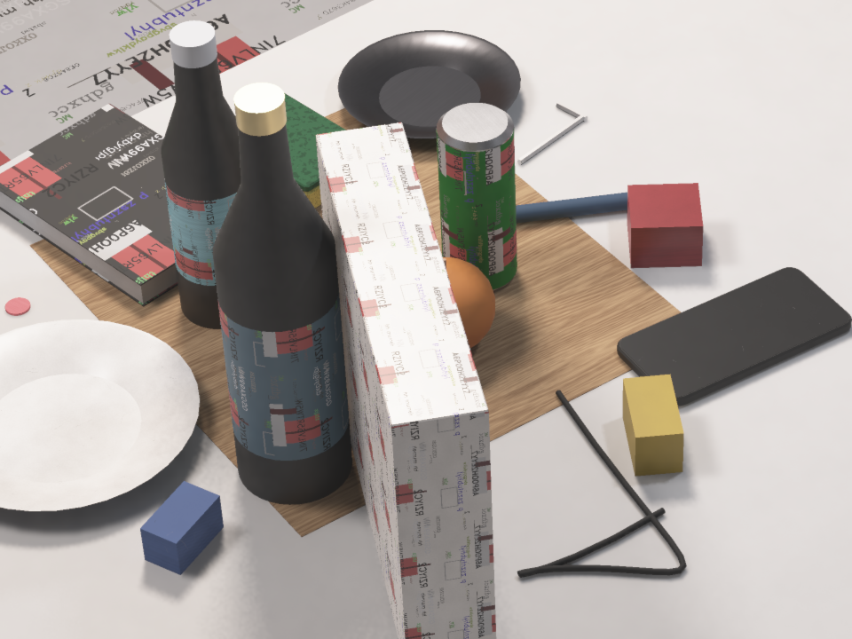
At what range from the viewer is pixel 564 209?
6.562 feet

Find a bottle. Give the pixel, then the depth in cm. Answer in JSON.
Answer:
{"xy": [280, 319], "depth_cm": 169.1}

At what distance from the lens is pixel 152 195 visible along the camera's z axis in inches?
79.31

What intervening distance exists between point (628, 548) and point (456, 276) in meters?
0.235

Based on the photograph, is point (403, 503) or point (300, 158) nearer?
point (403, 503)

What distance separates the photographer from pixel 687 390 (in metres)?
1.852

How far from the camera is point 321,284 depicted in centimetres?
169.1

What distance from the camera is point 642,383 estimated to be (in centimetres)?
182.0

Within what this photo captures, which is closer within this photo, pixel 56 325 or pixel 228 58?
pixel 56 325

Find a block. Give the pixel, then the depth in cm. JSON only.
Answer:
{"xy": [182, 527], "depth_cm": 174.4}

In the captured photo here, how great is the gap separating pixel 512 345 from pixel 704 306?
0.449 ft

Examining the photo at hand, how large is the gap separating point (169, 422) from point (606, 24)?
561mm

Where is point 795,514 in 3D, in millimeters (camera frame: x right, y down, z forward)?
(238, 125, 1772)

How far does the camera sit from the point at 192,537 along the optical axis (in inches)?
68.89

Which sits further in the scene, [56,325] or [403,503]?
[56,325]

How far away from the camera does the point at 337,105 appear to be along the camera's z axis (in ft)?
6.973

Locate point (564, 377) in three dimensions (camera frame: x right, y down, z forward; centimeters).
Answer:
(9.4, 4.0, 187.8)

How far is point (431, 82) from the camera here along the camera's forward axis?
213.4 centimetres

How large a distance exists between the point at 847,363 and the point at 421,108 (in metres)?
0.418
